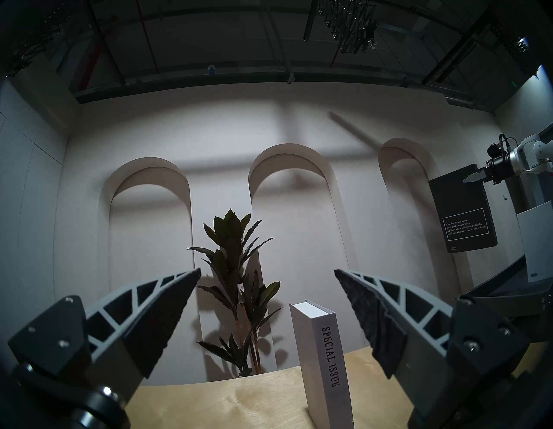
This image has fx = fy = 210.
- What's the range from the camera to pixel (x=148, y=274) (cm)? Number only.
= 164.7
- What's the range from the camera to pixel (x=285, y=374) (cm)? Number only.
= 62.0
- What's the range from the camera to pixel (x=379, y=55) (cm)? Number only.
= 372.8
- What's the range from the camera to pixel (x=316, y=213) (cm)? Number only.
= 198.3
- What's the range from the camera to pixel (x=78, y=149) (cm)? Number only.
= 167.4
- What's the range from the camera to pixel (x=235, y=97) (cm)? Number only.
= 203.9
